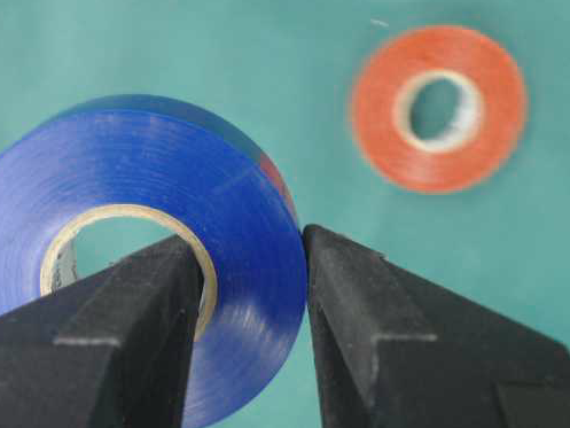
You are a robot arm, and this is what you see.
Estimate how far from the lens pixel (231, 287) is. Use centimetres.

It's about 15 centimetres away.

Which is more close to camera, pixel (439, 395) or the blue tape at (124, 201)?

Pixel (439, 395), it seems.

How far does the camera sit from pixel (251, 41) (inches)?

It's roughly 13 inches from the lens.

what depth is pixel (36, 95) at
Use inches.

Pixel (36, 95) sits about 13 inches away.

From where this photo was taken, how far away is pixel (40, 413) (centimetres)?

Approximately 8 centimetres.

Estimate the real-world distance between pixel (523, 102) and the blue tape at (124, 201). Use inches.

Somewhere around 10 inches.

